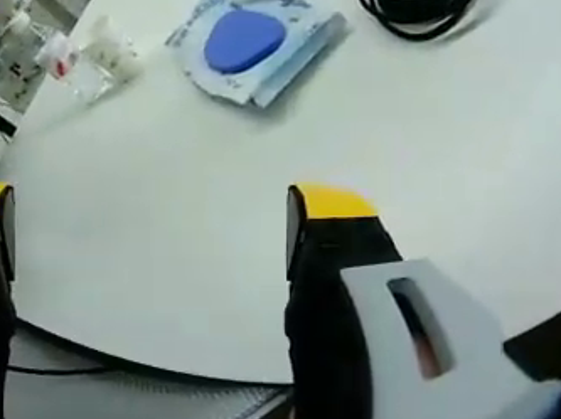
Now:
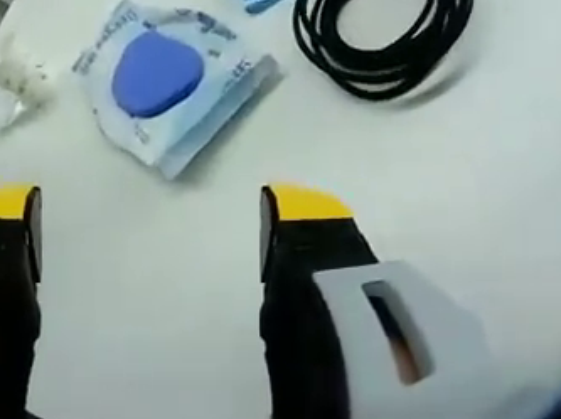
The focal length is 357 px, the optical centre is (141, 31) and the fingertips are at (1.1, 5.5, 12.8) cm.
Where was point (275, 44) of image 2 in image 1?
[343, 7]
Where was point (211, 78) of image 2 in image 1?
[292, 37]
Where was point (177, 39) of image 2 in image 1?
[261, 12]
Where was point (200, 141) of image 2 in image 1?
[283, 81]
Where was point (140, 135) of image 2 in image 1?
[232, 84]
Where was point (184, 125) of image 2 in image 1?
[270, 71]
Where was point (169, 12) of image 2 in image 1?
out of view
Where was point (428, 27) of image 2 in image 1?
out of view
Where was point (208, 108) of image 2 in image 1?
[289, 56]
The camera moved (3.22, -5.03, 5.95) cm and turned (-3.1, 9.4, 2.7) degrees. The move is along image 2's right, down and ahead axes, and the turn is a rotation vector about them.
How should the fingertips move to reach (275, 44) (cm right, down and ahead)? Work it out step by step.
Same point in image 1: (343, 7)
Lens distortion: too large to triangulate
Estimated depth ≈ 23.9 cm
Right of the camera ≈ 9.4 cm
Down from the camera ≈ 1.0 cm
From the fingertips = (right, down, depth) - fingertips = (9.4, 1.0, 23.9) - (1.1, 5.5, 12.8) = (8.3, -4.5, 11.1) cm
Between the fingers? no
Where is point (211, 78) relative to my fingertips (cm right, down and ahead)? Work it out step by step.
Same point in image 1: (292, 37)
Lens distortion: small
With the camera's turn undone = (292, 37) rotated by (3.1, -9.4, -2.7) degrees = (227, 12)
Disparity in y = 12 - 78 = -66 px
Pixels from centre = 12 - 31 = -19 px
Depth = (focal length × move down - pixels from centre × move ahead) / disparity = (357 × (-5.03) - (-19) × 5.95) / (-66) = (-1795.71 - (-113.05)) / (-66) = -1682.66 / (-66) = 25.5 cm
Right of the camera ≈ 5.1 cm
Down from the camera ≈ 3.5 cm
From the fingertips = (right, down, depth) - fingertips = (5.1, 3.5, 25.5) - (1.1, 5.5, 12.8) = (4.0, -2.0, 12.7) cm
Between the fingers? no
